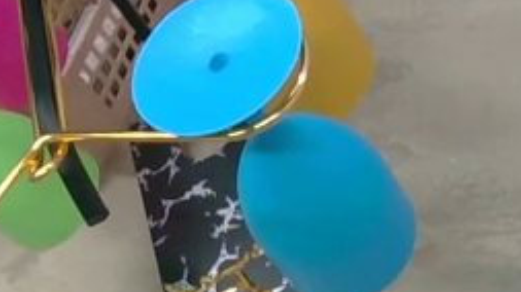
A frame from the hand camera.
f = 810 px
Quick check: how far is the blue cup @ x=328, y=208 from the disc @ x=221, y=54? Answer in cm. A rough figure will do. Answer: 10cm
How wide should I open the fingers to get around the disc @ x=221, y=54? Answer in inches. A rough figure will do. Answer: 3in
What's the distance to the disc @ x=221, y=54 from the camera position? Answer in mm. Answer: 331mm
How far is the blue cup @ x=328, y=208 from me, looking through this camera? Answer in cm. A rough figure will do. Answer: 38cm
